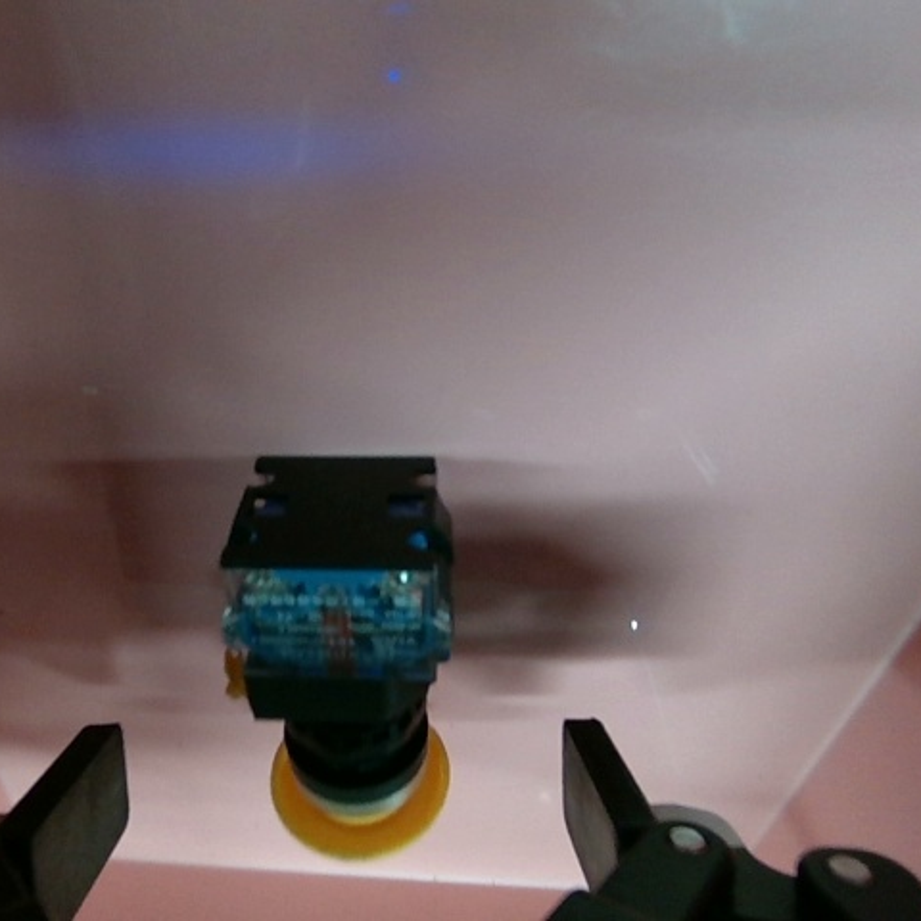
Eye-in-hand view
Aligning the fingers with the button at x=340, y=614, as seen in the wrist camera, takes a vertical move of forty-one millimetres up.
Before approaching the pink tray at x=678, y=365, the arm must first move fifty-seven millimetres to the right and eighty millimetres up.
